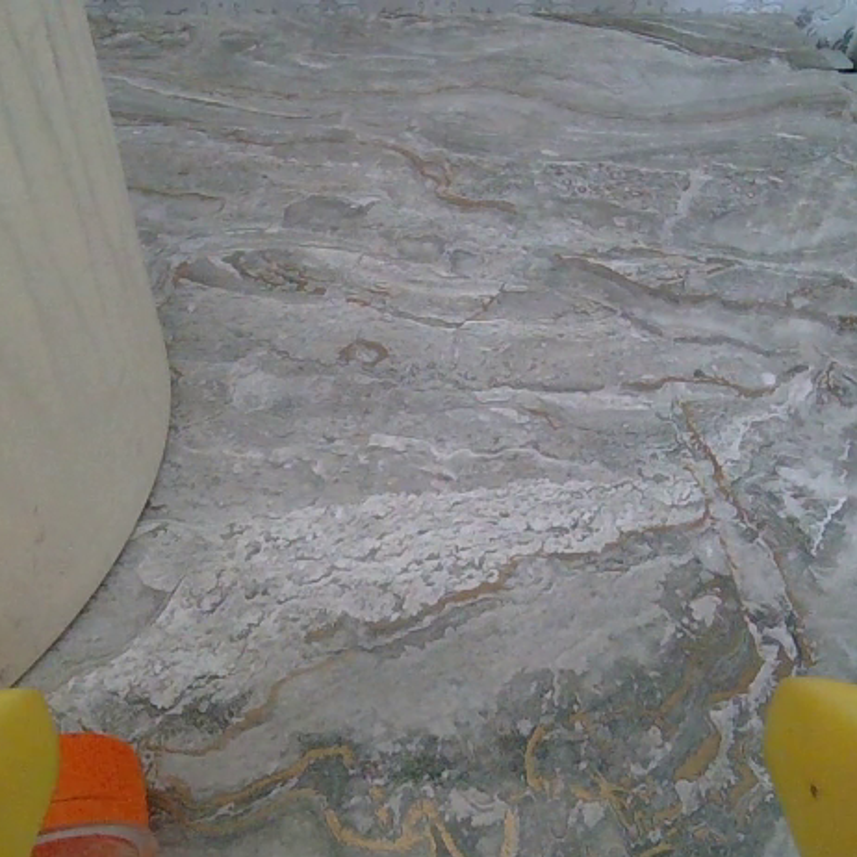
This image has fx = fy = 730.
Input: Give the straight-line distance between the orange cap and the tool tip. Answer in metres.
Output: About 0.06 metres
